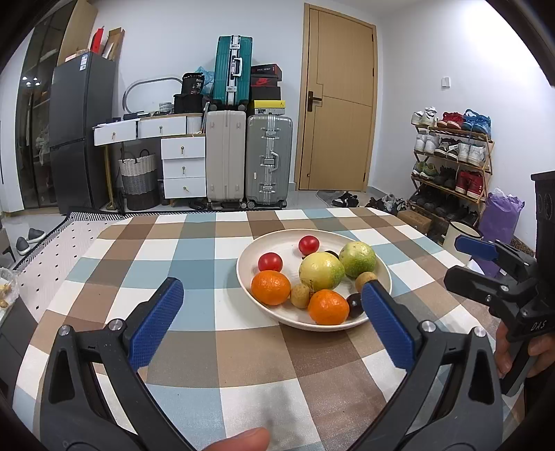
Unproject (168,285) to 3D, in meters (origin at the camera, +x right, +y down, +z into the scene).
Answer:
(-0.051, 0.034, 0.094)

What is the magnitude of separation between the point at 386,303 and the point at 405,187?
2.187m

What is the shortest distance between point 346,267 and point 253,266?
0.123 meters

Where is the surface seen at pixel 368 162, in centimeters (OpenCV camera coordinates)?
(115.0, -65.0, 229.2)

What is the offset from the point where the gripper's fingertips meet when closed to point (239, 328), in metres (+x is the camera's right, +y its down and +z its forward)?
(-0.033, 0.078, 0.063)

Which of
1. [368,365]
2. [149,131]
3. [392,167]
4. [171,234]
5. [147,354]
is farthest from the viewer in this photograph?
[392,167]

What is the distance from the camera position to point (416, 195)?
148.1cm

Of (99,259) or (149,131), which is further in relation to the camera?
(149,131)

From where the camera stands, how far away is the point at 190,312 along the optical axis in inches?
8.06

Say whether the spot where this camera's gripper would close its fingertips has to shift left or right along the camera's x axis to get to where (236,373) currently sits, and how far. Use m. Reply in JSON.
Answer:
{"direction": "left", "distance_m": 0.030}

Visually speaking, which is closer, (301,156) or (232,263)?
(232,263)

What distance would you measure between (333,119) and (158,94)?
1789 mm

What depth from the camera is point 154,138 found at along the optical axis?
147.1cm

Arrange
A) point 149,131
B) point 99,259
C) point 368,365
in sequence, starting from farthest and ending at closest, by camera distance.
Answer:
point 149,131 → point 99,259 → point 368,365

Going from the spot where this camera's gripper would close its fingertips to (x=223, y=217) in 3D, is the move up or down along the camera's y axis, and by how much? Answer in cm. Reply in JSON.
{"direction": "up", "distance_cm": 3.4}

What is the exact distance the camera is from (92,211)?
55.42 inches

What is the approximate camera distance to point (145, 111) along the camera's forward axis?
5.189 ft

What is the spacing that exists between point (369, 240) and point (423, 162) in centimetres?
151.6

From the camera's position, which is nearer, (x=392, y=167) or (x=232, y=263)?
(x=232, y=263)

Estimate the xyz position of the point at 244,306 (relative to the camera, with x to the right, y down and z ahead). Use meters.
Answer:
(-0.031, 0.101, 0.224)

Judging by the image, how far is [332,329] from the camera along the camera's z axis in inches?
6.72

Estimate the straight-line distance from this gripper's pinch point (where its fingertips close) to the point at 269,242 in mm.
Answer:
191

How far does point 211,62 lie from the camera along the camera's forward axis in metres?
1.544

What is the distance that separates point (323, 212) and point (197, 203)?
137.4cm

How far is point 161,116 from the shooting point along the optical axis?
1.303m

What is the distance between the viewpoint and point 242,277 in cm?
23.7

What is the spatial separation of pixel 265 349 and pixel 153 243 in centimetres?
26.1
